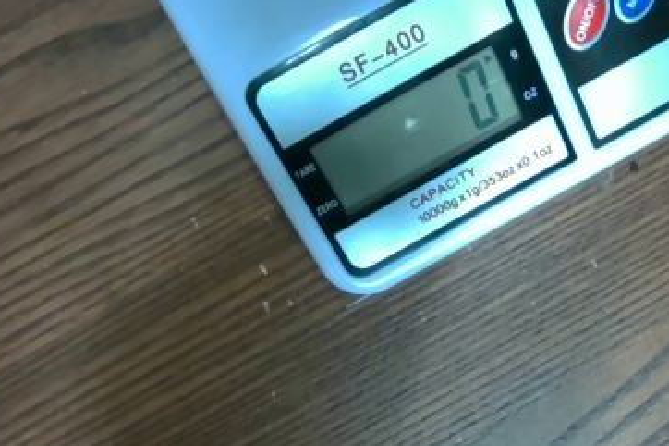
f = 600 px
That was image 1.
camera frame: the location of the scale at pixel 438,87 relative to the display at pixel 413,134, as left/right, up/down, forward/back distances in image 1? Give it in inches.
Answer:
0.3 to the right, 0.4 up, 0.1 back
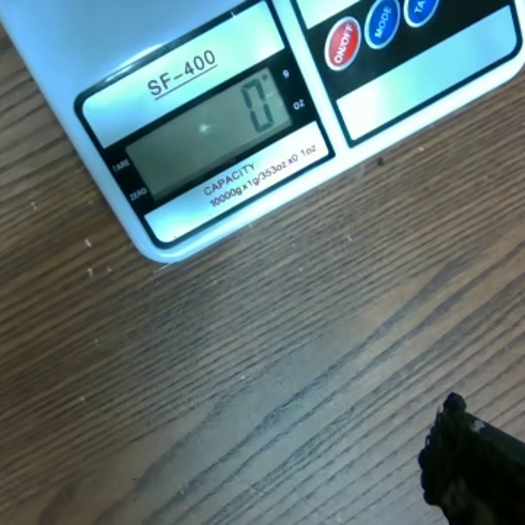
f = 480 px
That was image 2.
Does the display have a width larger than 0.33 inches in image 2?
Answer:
yes
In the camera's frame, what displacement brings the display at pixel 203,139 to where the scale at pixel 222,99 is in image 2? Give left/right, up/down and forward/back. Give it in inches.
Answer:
0.2 to the right, 0.5 up, 0.1 back
